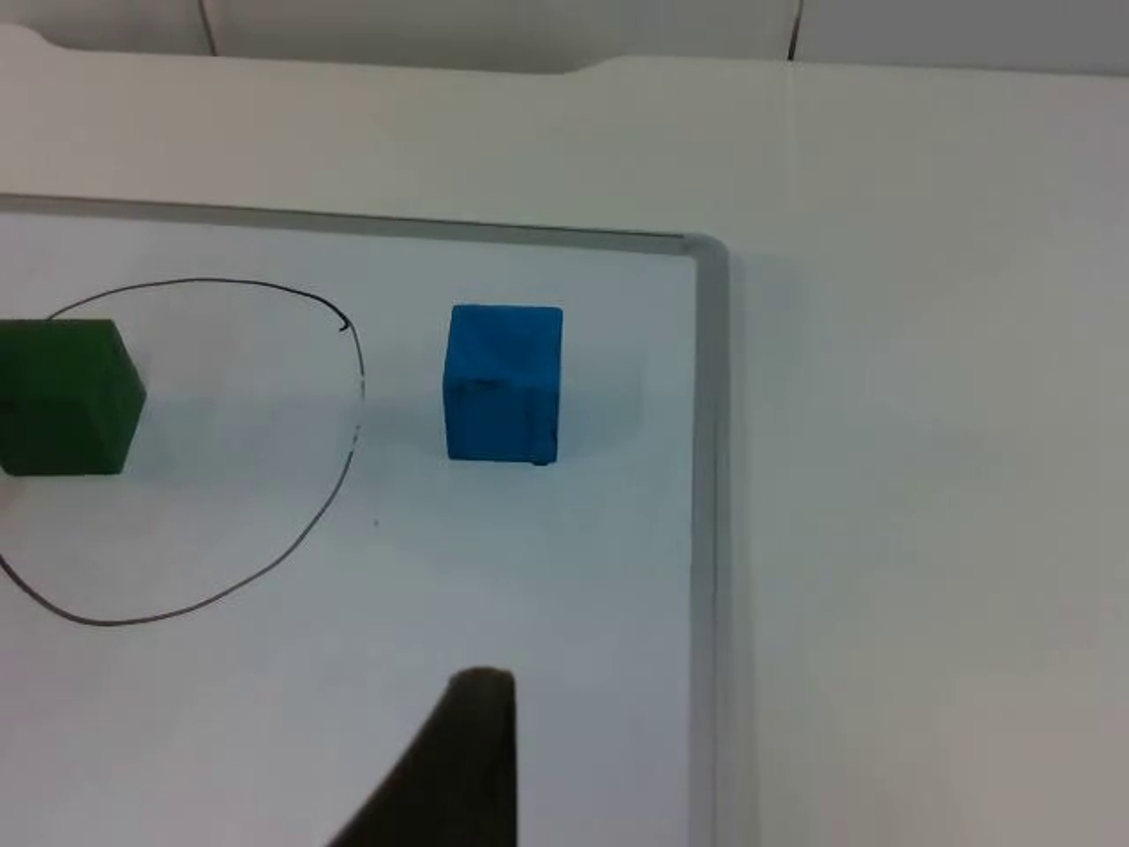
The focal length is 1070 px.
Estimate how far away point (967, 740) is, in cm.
39.8
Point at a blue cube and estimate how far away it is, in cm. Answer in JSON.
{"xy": [507, 383], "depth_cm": 44.8}
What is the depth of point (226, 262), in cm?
57.5
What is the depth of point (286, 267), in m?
0.572
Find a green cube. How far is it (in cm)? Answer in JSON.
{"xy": [67, 397], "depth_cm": 44.0}
